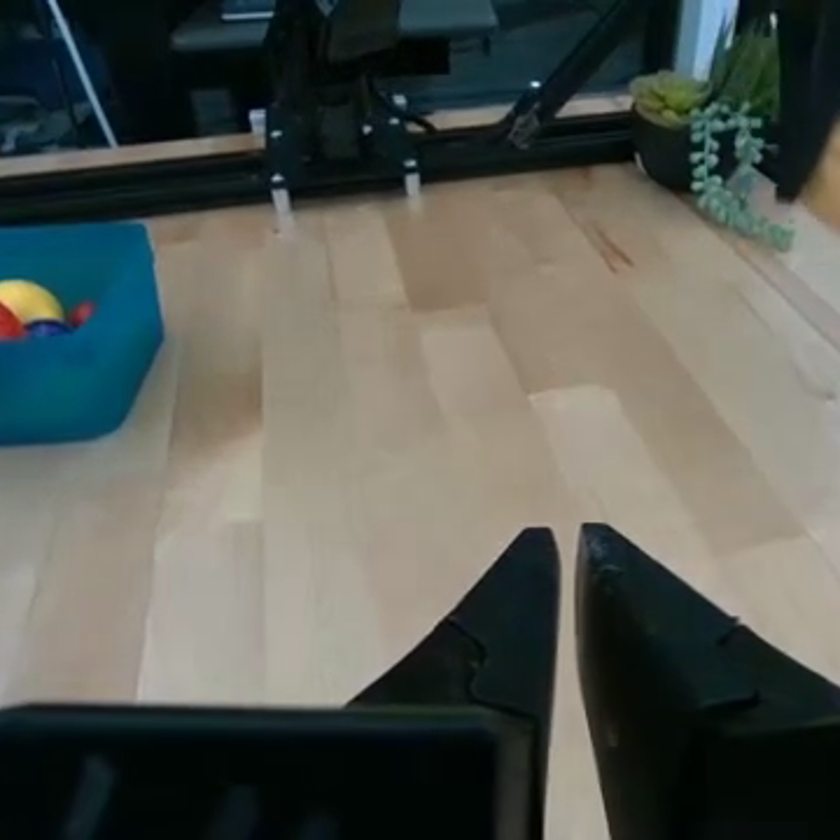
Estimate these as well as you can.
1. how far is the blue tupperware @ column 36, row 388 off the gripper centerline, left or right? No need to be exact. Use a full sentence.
Centering the tool tip on the blue tupperware calls for a sideways translation of 0.23 m to the left.
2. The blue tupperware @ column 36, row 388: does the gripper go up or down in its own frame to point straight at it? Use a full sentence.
To aim directly at the blue tupperware @ column 36, row 388, the end effector must shift, in its own frame, down.
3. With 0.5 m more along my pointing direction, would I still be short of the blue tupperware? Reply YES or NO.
NO
